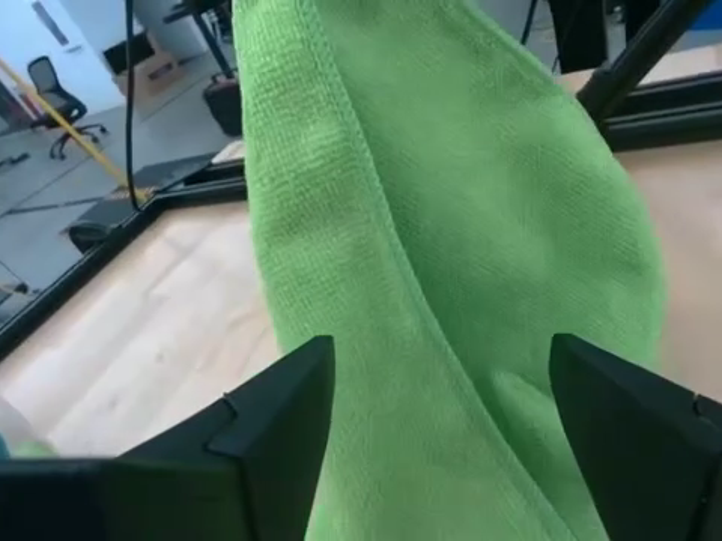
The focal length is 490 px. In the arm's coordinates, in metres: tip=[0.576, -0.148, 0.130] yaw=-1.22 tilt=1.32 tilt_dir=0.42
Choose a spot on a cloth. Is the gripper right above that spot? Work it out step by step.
Cloth: pixel (442, 226)
Going straight down, the gripper lands at: (491, 490)
Offset right in the picture ≈ 0.004 m
Offset up in the picture ≈ 0.066 m
Picture right, in the arm's axes = (cos(yaw), sin(yaw)) = (cos(-1.22), sin(-1.22)) = (0.344, -0.939)
Picture up, in the arm's axes = (-sin(yaw), cos(yaw)) = (0.939, 0.344)
Move = offset right * picture right + offset up * picture up = 0.004 * (0.344, -0.939) + 0.066 * (0.939, 0.344) = (0.063, 0.019) m
New position = tip + move = (0.576, -0.148) + (0.063, 0.019) = (0.639, -0.129) m
Distance to move = sqrt(0.063^2 + 0.019^2) = 0.066 m
Lined up (within 0.02 m)? 0.066 >= 0.02, so no
